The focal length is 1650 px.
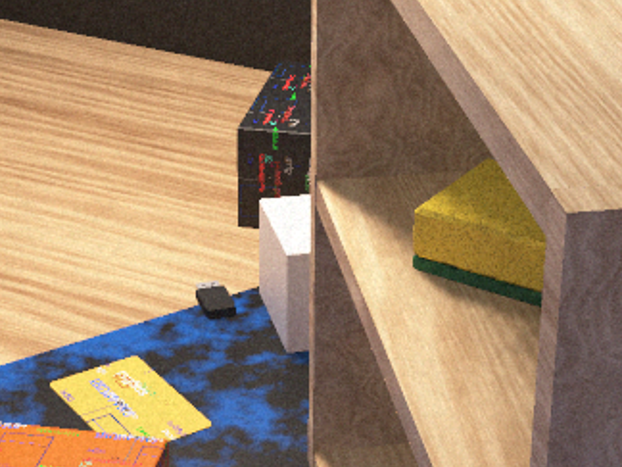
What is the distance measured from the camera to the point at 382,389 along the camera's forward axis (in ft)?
2.700

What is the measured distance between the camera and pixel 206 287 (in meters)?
1.004

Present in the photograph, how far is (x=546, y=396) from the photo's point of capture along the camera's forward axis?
1.371ft

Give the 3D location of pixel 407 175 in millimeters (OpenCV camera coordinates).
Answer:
(46, -27, 771)

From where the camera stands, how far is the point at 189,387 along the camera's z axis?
0.913 meters

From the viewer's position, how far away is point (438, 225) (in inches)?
26.38

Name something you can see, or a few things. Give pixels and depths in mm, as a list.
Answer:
- card [129,402]: 898 mm
- plug [215,300]: 986 mm

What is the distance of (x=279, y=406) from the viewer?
0.896m

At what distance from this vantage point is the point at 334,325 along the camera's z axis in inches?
31.58

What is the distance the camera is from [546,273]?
1.345 feet
